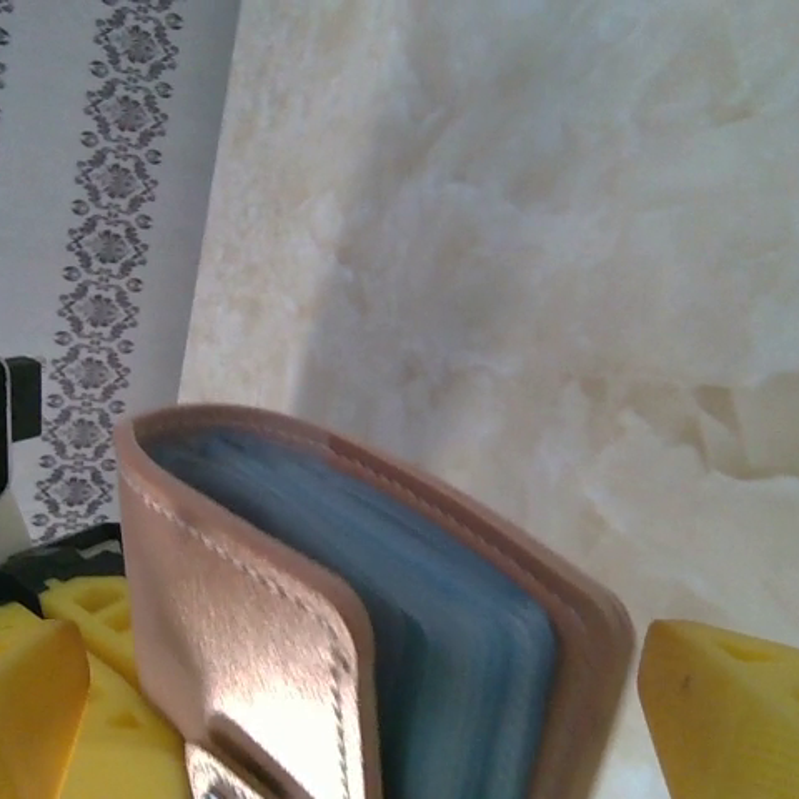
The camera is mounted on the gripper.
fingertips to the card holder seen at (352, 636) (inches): 1.2
